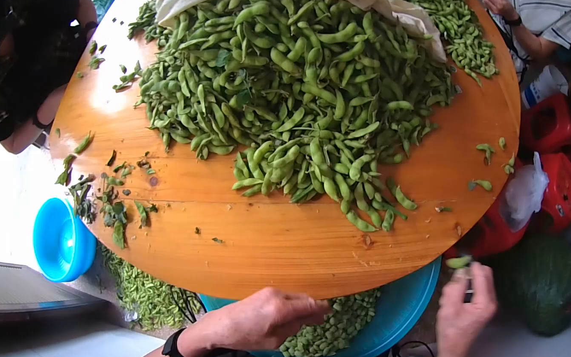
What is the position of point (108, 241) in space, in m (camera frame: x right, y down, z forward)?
(-0.285, 0.101, 0.341)

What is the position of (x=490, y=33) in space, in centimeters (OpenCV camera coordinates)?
(55.5, -40.2, 47.1)

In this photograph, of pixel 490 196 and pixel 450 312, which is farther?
pixel 490 196

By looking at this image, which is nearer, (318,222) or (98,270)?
(318,222)

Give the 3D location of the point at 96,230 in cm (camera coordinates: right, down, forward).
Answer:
(-31.7, 8.6, 34.8)

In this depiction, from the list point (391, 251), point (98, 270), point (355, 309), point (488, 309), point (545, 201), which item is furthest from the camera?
point (98, 270)

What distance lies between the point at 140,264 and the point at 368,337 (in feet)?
1.256

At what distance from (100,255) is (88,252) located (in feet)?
0.296

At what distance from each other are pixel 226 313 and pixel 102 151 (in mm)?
355

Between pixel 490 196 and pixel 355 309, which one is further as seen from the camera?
pixel 355 309

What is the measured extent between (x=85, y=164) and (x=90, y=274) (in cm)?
98.1

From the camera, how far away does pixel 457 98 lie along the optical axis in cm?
40.3

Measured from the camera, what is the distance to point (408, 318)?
340 mm

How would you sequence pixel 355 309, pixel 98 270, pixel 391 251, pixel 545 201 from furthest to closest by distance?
pixel 98 270 → pixel 545 201 → pixel 355 309 → pixel 391 251

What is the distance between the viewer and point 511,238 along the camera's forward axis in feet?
1.964

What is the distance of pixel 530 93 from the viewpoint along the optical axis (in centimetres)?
117.8

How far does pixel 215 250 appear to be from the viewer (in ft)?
1.120

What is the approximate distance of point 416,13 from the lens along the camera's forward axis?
0.396m

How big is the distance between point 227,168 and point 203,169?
38 mm

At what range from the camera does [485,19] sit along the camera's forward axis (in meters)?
0.485

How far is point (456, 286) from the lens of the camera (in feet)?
0.810

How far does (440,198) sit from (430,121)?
13.1cm

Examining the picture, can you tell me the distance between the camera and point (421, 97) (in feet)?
1.252
